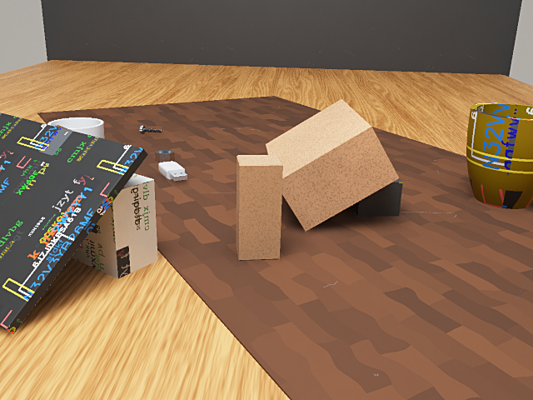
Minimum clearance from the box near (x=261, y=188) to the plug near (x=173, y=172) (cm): 13.7
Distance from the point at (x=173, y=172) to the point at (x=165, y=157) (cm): 5.2
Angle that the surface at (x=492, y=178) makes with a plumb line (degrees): 14
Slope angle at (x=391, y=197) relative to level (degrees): 90
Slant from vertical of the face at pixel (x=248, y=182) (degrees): 0
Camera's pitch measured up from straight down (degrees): 70
